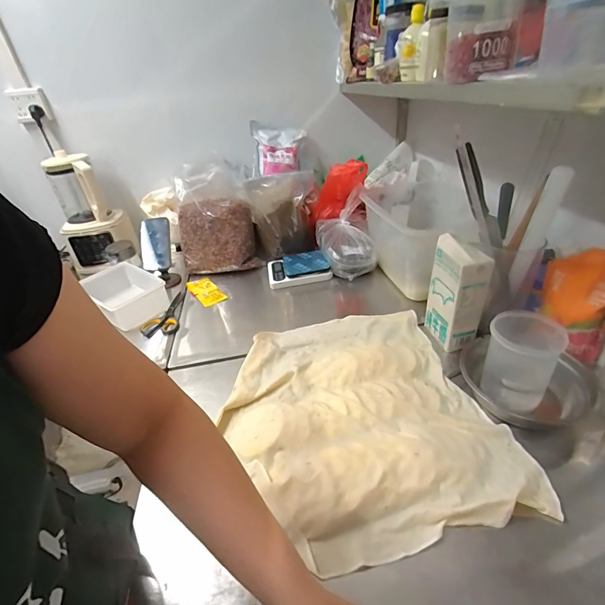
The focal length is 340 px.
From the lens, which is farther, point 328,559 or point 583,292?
point 583,292

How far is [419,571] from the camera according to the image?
1.281 ft

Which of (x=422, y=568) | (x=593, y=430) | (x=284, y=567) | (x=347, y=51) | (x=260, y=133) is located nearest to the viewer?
(x=284, y=567)

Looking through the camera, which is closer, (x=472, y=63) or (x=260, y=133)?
(x=472, y=63)

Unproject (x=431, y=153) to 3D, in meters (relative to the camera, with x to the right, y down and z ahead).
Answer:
(0.419, -0.483, 1.112)

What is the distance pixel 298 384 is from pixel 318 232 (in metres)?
0.54

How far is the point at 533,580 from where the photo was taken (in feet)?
1.24

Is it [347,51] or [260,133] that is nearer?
[347,51]

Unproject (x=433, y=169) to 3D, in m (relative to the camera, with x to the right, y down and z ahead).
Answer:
(0.397, -0.402, 1.036)

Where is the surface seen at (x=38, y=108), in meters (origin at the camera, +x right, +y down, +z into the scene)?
(-0.781, -0.576, 1.016)

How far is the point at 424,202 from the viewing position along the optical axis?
0.99 metres

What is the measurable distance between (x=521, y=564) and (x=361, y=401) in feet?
0.90

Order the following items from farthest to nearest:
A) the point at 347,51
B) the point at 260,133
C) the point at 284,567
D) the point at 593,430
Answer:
1. the point at 260,133
2. the point at 347,51
3. the point at 593,430
4. the point at 284,567

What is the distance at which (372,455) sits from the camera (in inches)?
19.29

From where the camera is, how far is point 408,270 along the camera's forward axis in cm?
79.6

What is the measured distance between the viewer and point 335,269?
948 mm

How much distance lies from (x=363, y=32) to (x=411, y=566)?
1.19 metres

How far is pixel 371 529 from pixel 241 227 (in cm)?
80.6

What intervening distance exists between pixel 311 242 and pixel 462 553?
2.715 feet

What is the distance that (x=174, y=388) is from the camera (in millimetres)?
336

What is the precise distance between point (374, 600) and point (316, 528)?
0.306ft

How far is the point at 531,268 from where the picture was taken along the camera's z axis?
1.982ft

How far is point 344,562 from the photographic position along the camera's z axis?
40.7cm
